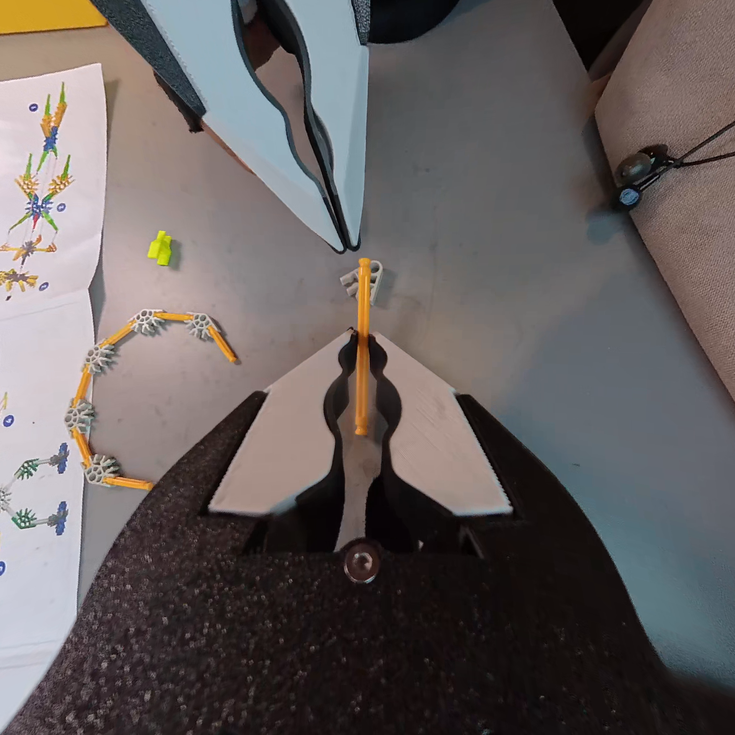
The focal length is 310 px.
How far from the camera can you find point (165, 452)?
164 mm

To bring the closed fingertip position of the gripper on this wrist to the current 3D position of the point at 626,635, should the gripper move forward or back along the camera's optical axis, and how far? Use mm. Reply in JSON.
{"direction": "back", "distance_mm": 105}

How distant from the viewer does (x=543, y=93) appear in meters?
0.187

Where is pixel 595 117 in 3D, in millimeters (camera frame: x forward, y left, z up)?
(179, -132, 145)

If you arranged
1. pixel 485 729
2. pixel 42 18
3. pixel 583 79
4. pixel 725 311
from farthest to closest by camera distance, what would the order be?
pixel 42 18 → pixel 583 79 → pixel 725 311 → pixel 485 729

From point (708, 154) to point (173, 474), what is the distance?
225 mm

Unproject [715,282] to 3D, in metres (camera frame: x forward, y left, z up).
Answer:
(0.128, -0.144, 0.035)

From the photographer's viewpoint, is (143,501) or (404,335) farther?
(404,335)

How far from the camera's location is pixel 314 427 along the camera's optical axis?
8.4cm

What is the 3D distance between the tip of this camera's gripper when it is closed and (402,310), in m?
0.029

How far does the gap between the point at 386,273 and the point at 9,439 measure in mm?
235

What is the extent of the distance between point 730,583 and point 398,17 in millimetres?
347

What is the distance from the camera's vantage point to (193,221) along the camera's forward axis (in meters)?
0.198

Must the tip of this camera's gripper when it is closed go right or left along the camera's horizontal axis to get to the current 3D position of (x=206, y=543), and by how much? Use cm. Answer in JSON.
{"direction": "left", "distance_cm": 3.1}

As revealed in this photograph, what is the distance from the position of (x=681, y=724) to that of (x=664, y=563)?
12.3cm

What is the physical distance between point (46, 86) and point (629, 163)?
1.281 feet

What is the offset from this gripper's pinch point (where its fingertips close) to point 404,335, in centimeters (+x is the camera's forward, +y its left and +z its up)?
(1.1, -1.9, 0.3)

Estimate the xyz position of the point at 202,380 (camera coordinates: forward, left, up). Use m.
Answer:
(0.172, 0.092, -0.007)

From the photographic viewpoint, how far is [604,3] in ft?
0.857

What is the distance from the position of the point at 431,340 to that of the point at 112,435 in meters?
0.182

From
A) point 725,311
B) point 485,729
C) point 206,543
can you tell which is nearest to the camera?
point 485,729

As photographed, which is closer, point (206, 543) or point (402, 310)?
point (206, 543)

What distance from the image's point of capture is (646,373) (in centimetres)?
14.4

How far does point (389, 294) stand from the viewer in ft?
0.558

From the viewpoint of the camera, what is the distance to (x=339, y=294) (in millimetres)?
174

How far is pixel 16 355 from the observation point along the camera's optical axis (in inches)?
7.41

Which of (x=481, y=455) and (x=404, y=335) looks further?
(x=404, y=335)
